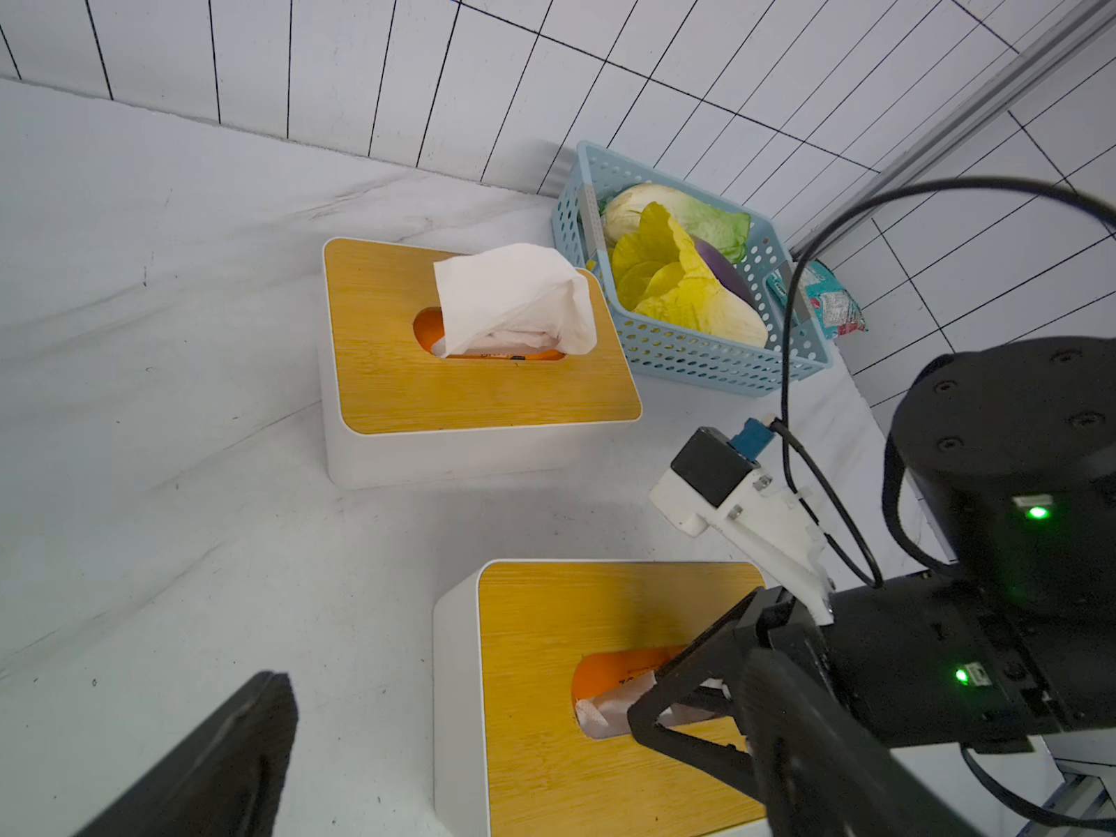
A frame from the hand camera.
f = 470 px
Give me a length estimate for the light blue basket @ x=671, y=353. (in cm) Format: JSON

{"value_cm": 29.5}

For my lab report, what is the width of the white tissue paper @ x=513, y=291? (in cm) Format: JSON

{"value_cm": 6.8}

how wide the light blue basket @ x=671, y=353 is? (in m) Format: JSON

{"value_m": 0.210}

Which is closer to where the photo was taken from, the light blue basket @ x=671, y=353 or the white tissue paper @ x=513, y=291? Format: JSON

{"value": "white tissue paper"}

